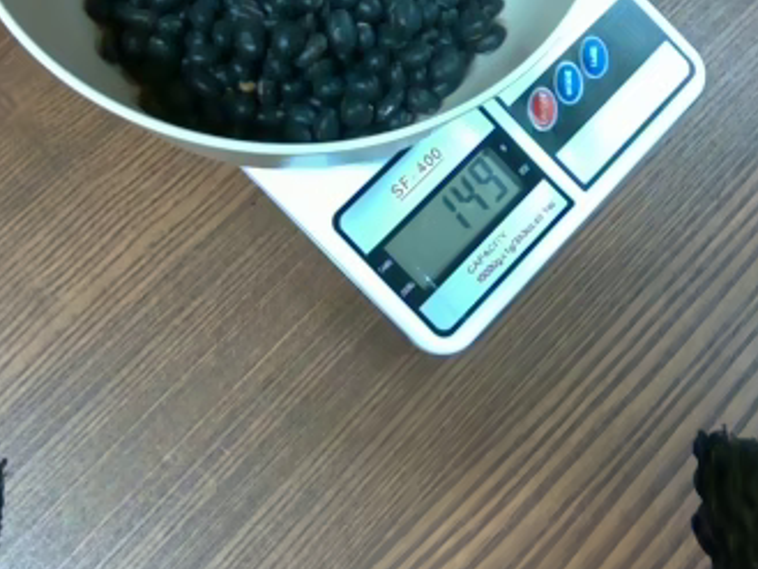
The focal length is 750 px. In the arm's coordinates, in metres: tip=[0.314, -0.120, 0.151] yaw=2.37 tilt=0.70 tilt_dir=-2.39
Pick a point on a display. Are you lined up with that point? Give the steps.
Display: pixel (473, 199)
Going straight down, the gripper lands at: (343, 422)
Offset right in the picture ≈ 0.043 m
Offset up in the picture ≈ 0.074 m
Picture right, in the arm's axes = (cos(yaw), sin(yaw)) = (cos(2.37), sin(2.37)) = (-0.717, 0.697)
Picture up, in the arm's axes = (-sin(yaw), cos(yaw)) = (-0.697, -0.717)
Move = offset right · picture right + offset up · picture up = 0.043 · (-0.717, 0.697) + 0.074 · (-0.697, -0.717) = (-0.082, -0.023) m
Goal = tip + move = (0.314, -0.120) + (-0.082, -0.023) = (0.232, -0.143) m
Length of the move = √((-0.082)² + (-0.023)²) = 0.085 m
Lined up (within 0.02 m)? 0.085 ≥ 0.02, so no
